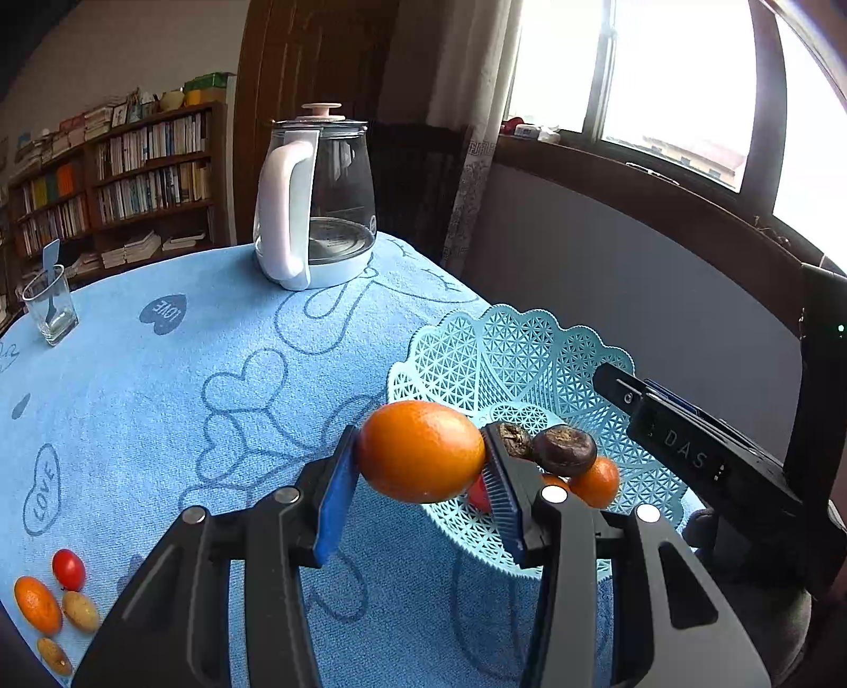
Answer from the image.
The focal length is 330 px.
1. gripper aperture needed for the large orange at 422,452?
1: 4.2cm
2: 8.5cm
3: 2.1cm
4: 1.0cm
1
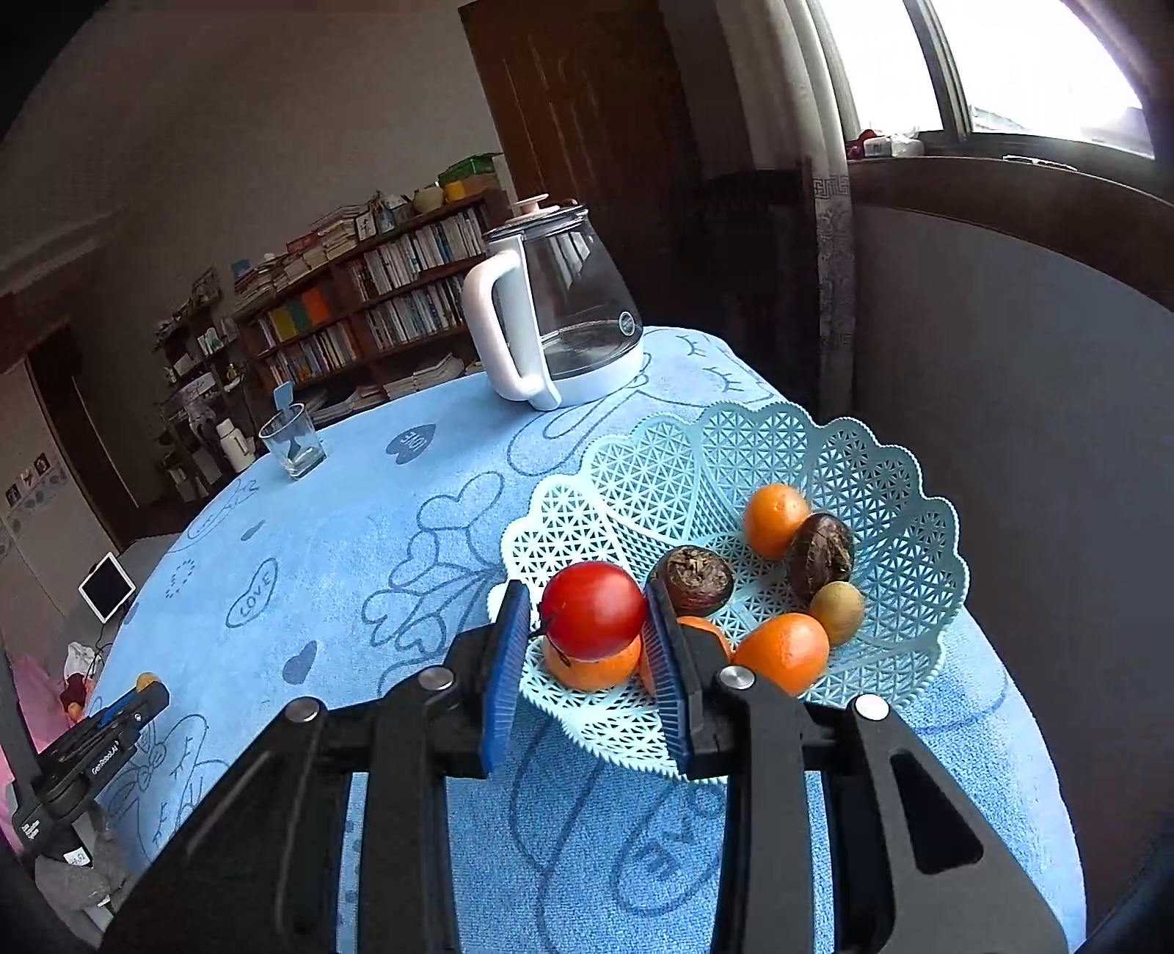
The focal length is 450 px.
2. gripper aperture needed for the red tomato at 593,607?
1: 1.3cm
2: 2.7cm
2
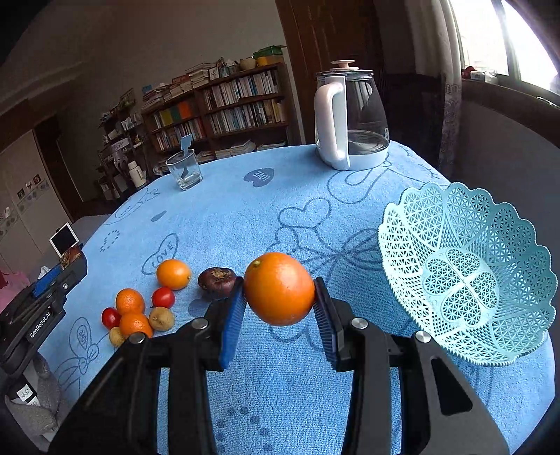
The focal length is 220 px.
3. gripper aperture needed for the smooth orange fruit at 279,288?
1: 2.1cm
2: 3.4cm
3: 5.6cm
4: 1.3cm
2
